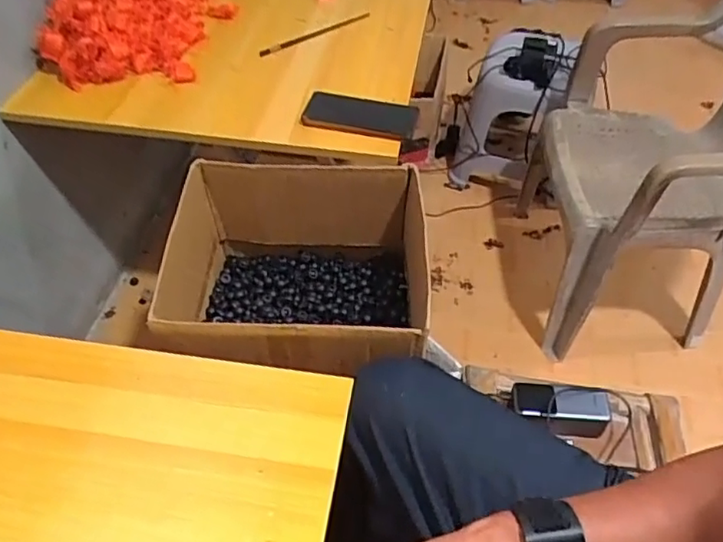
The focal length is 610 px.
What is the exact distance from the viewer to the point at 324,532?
50.3 cm

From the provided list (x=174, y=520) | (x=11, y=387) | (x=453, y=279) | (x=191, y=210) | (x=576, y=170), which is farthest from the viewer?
(x=453, y=279)

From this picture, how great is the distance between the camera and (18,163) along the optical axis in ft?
3.141

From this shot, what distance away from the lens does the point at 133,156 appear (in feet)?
4.535

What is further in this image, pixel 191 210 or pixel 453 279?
pixel 453 279

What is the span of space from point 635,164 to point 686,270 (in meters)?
0.336

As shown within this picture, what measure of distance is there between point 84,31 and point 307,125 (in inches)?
14.37

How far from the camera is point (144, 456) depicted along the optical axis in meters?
0.541

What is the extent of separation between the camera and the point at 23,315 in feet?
3.205

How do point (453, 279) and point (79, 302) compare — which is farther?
point (453, 279)

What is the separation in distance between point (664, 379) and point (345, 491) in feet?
2.925

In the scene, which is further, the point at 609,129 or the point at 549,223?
the point at 549,223

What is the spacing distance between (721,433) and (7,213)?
1.268m

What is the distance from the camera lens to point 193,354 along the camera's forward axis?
61.5cm

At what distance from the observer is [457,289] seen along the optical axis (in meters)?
1.346

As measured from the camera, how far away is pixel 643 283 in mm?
1393

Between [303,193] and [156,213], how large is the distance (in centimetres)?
77.6

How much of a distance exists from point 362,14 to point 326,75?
13.2 cm

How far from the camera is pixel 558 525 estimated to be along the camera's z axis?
36.2 cm

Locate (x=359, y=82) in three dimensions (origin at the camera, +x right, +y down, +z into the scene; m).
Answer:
(-0.004, -0.364, 1.179)

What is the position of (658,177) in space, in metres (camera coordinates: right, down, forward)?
(0.426, -0.134, 0.876)

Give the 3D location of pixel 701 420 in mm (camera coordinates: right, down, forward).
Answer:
(622, 273, 1114)

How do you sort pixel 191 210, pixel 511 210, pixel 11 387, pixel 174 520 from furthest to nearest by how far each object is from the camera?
pixel 511 210
pixel 191 210
pixel 11 387
pixel 174 520
